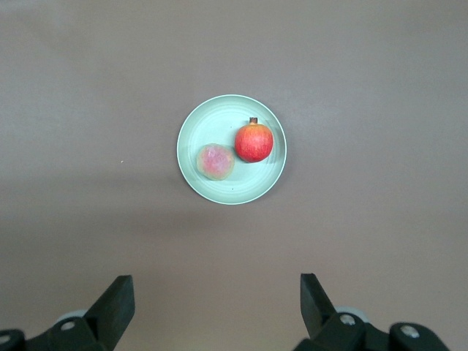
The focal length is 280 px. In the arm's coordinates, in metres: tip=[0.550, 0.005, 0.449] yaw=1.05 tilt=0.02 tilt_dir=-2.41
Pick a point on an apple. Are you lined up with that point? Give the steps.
Apple: pixel (254, 138)
Where the gripper would land: (233, 181)
Gap right in the picture: about 0.041 m
Gap up in the picture: about 0.090 m
Picture right, in the arm's axes = (cos(yaw), sin(yaw)) = (cos(1.05), sin(1.05)) = (0.498, 0.867)
Picture up, in the arm's axes = (-sin(yaw), cos(yaw)) = (-0.867, 0.498)
Move = gap right * picture right + gap up * picture up = 0.041 * (0.498, 0.867) + 0.090 * (-0.867, 0.498) = (-0.058, 0.080) m
Target = tip + move = (0.550, 0.005) + (-0.058, 0.080) = (0.492, 0.085) m
Distance to move = sqrt((-0.058)^2 + 0.080^2) = 0.099 m
Lined up (within 0.02 m)? 0.099 >= 0.02, so no
